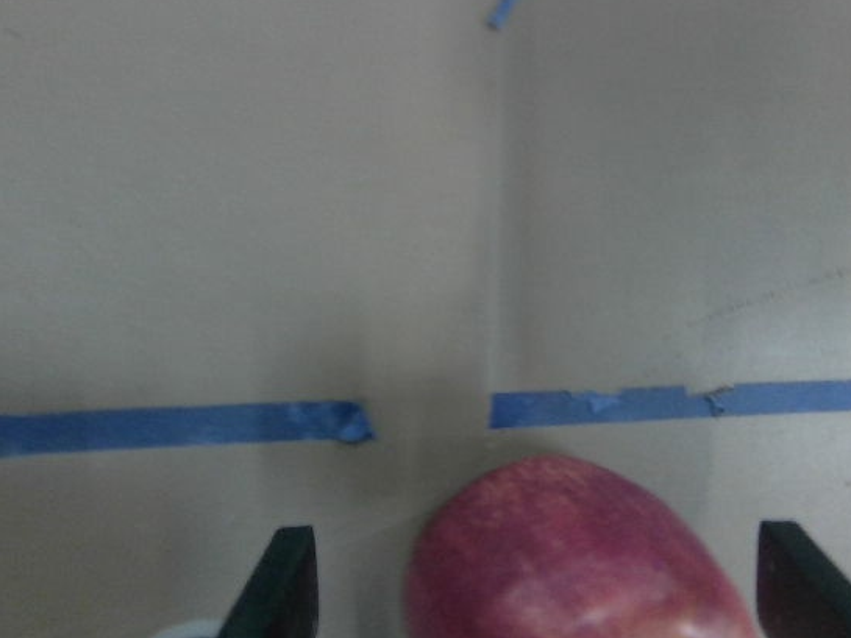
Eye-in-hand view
[request] Tell me how far the end effector's fingertips are from the red apple near column 553, row 557. [cm] Reply in plain English.
[reply] Estimated at 0.8 cm.
